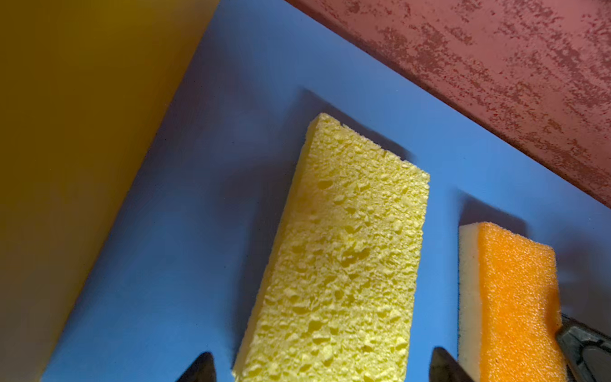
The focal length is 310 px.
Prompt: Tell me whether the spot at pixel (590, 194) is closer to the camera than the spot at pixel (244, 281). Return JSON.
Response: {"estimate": false}

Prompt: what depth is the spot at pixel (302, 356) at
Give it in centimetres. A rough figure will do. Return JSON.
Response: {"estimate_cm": 13}

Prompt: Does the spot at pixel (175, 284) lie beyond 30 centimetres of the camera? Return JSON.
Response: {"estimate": false}

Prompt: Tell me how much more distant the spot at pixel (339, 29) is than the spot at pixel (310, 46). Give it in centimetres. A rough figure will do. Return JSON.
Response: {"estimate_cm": 10}

